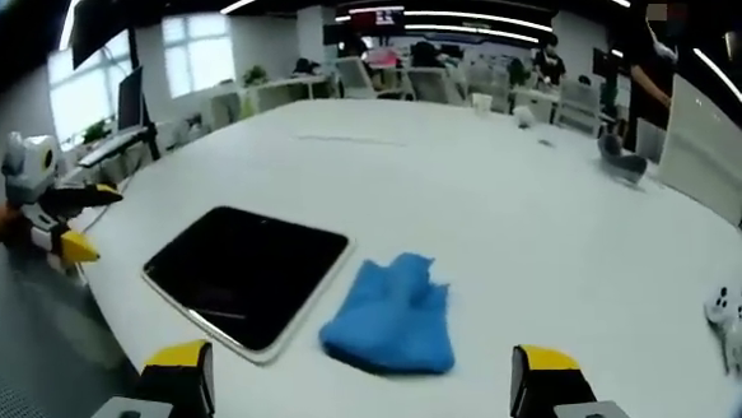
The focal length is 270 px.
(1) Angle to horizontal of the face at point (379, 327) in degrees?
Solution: 9
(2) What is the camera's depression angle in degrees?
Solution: 32
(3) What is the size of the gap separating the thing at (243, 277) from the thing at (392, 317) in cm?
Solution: 3
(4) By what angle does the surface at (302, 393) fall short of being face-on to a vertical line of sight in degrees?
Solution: 0
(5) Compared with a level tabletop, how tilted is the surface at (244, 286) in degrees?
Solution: 0
